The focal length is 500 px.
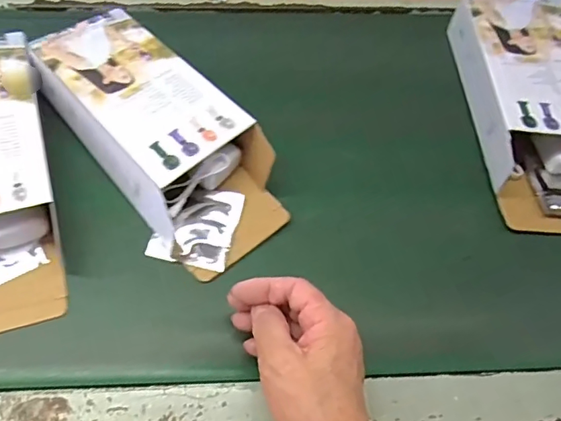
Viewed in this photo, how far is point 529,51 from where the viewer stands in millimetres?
489

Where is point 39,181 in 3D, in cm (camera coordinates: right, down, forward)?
(-17.8, -2.2, 35.3)

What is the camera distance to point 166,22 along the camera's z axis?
53.5cm

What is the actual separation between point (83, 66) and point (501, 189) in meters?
0.372

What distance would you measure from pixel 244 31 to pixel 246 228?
0.263 metres

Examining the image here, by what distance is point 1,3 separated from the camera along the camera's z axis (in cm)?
51.7

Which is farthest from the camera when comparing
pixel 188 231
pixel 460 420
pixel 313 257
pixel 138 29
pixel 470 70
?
pixel 313 257

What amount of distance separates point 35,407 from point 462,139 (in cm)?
43.7

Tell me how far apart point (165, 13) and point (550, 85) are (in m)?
0.386

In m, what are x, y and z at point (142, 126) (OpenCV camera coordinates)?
(-0.110, -0.067, 0.390)

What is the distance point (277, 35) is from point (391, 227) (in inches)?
9.74

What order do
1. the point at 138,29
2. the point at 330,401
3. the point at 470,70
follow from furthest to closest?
the point at 470,70 → the point at 138,29 → the point at 330,401

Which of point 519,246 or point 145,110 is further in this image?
point 519,246

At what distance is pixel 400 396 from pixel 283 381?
11.4cm

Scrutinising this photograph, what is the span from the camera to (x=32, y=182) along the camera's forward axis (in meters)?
0.351

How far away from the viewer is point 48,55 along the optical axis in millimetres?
410

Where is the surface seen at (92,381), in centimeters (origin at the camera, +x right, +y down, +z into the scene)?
(-12.8, 11.7, 33.2)

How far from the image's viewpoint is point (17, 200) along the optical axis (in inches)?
13.49

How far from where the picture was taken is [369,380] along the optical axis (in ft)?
1.161

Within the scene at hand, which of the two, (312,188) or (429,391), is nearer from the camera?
(429,391)

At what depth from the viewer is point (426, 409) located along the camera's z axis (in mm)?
350

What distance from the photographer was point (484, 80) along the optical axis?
475mm

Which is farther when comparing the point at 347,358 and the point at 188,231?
the point at 188,231
